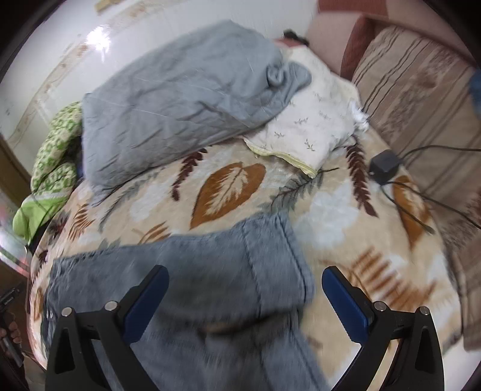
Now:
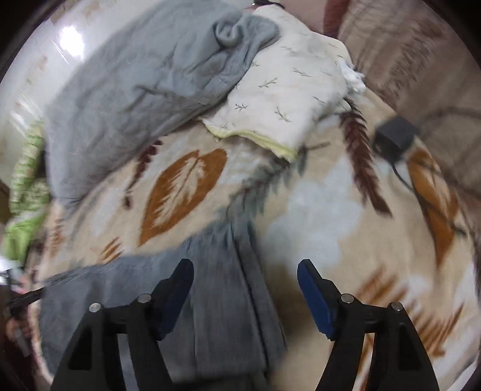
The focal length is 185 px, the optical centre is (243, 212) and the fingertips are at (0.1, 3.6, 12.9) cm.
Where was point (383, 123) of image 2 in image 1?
[377, 154]
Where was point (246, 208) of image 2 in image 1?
[284, 205]
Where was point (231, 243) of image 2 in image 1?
[279, 225]
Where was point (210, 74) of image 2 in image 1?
[258, 105]
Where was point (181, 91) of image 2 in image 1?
[235, 114]
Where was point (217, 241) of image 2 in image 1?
[269, 222]
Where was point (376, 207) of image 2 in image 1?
[367, 210]
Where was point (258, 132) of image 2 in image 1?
[292, 155]
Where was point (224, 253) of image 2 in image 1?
[274, 231]
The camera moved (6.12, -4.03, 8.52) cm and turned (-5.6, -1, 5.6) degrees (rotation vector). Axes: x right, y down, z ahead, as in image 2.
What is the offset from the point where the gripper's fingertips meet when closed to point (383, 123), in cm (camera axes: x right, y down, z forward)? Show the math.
Match in image 1: (377, 154)
Lens distortion: too large to triangulate
Depth: about 16.8 cm
Right of the camera: about 18.2 cm
Down from the camera: about -11.5 cm
From the fingertips = (right, down, depth) - fingertips = (18.2, -11.5, 16.8) - (0.1, 3.6, 12.9) = (18.1, -15.1, 3.9) cm
Between the fingers? no
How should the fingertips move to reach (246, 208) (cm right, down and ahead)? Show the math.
Match in image 1: (284, 205)
Lens distortion: small
With the camera's turn undone = (284, 205) rotated by (5.6, 1, -5.6) degrees = (286, 183)
Shift in x = 286 - 246 = 40 px
Pixels from centre = 286 - 243 = 43 px
Depth = (focal length * move right - pixels from centre * move ahead) / shift = (185 * 6.12 - 43 * 8.52) / 40 = (1132.2 - 366.36) / 40 = 765.84 / 40 = 19.1 cm
Right of the camera = (x - centre x) * depth / focal length = (246 - 243) * 19.1 / 185 = 0.3 cm
Down from the camera = (y - centre y) * depth / focal length = (208 - 212) * 19.1 / 185 = -0.4 cm
From the fingertips = (right, down, depth) - fingertips = (0.3, -0.4, 19.1) - (0.1, 3.6, 12.9) = (0.2, -4.0, 6.2) cm
Between the fingers? no
